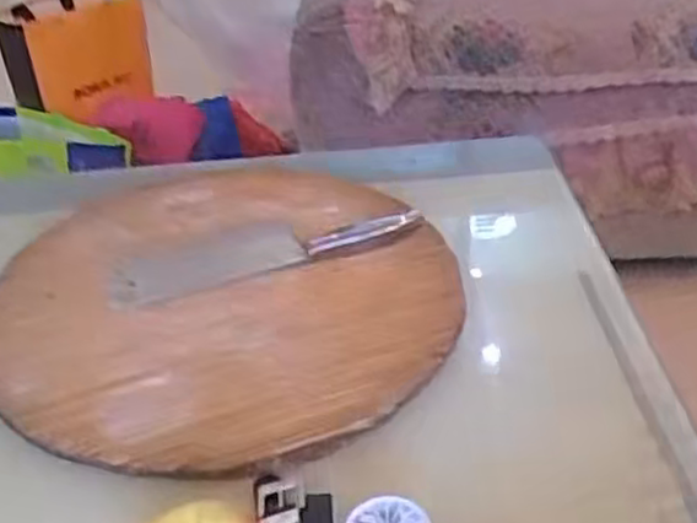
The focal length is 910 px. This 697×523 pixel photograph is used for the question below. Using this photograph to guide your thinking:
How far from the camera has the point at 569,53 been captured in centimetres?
142.1

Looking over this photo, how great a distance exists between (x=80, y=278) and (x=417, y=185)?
391 millimetres

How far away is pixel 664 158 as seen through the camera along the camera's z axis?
4.852 ft

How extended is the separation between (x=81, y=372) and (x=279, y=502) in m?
0.215

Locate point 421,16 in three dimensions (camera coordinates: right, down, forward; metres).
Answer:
(0.113, -0.378, 1.397)

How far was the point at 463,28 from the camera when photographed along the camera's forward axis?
142.5 cm

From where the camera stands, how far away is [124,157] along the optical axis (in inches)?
60.69

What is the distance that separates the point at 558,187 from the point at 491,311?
0.905 ft

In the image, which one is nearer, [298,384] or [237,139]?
[298,384]

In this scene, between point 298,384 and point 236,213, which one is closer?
point 298,384

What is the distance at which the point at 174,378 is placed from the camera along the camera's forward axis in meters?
0.726

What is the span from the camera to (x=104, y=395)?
716 mm

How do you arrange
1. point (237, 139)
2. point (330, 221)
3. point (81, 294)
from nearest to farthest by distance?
point (81, 294), point (330, 221), point (237, 139)

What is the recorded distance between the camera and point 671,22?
4.895ft

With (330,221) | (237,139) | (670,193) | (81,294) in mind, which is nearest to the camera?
(81,294)

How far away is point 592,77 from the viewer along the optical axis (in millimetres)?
1433

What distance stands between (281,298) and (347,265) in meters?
0.078

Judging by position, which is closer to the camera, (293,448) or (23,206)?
(293,448)

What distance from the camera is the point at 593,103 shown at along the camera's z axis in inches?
56.98

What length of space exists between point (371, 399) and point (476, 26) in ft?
3.004

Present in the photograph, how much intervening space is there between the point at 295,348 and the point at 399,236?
179 millimetres

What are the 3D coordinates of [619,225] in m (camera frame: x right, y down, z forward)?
(0.460, -0.062, 1.536)

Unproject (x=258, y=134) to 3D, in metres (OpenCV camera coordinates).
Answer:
(-0.177, -0.249, 1.777)
